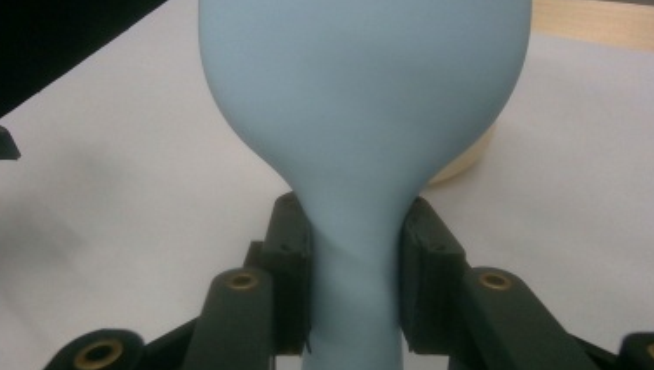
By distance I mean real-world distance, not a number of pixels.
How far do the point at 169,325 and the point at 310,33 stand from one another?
197 mm

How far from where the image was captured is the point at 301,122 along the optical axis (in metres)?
0.078

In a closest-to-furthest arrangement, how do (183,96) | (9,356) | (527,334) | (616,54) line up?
(527,334), (9,356), (616,54), (183,96)

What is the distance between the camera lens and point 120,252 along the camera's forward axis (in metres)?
0.249

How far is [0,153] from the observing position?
235mm

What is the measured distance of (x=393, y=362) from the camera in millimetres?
88

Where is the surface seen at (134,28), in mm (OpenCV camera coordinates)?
(-234, -191, 455)

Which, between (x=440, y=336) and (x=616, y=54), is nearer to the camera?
(x=440, y=336)

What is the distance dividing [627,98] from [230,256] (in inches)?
10.77

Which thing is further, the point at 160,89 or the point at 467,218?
the point at 160,89

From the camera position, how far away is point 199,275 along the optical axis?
0.747 ft

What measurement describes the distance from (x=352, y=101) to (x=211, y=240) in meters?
0.192

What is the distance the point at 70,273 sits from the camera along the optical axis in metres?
0.246

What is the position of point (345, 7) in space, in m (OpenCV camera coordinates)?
(0.003, -0.033, 0.070)

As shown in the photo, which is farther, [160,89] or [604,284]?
[160,89]

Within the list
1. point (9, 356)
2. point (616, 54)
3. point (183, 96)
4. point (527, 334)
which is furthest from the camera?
point (183, 96)

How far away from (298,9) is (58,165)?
33.7cm

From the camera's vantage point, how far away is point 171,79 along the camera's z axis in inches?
14.54

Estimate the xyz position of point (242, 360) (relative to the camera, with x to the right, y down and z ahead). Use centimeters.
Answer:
(-1.1, 2.3, 4.9)

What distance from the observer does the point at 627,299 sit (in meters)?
0.177

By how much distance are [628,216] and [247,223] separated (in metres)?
0.214

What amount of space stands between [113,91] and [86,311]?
239 mm

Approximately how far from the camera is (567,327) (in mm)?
174
